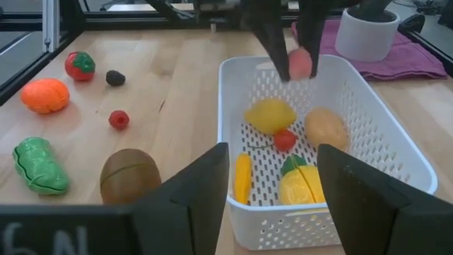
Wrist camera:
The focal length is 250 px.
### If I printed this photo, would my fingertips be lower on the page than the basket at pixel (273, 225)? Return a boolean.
false

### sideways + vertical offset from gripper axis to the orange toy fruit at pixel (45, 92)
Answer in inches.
11.2 to the left; 1.2 down

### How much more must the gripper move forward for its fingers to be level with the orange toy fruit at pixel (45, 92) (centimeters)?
22.9

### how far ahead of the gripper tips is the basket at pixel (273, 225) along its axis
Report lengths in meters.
0.041

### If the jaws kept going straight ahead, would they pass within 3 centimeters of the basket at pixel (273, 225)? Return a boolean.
false

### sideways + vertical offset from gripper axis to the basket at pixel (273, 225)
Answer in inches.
0.3 to the right; 3.0 down

